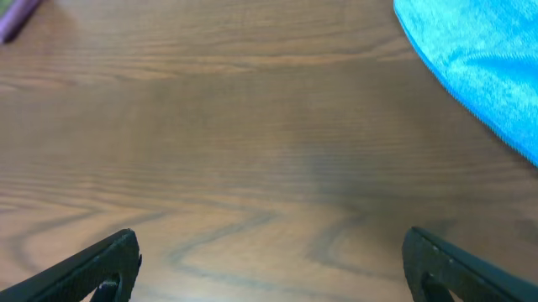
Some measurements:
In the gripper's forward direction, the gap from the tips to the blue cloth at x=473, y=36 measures 24.8 centimeters.
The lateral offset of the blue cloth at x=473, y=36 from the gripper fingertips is 22.3 centimeters right.
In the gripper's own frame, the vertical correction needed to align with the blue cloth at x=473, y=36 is 6.2 centimeters up.
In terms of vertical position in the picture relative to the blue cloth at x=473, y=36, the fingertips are further down.
